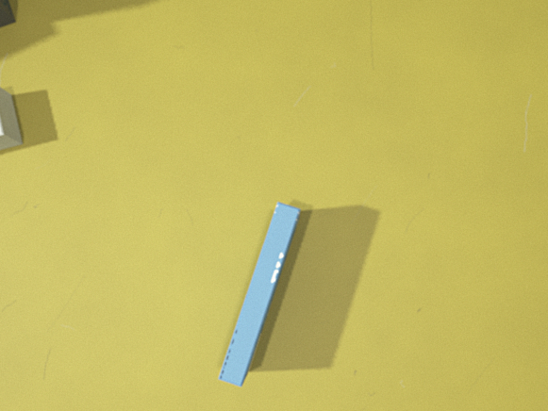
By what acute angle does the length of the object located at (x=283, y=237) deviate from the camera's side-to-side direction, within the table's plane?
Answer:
71 degrees
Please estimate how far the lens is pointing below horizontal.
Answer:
83 degrees
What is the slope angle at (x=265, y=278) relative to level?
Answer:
0 degrees
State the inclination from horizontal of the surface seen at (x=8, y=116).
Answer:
90 degrees
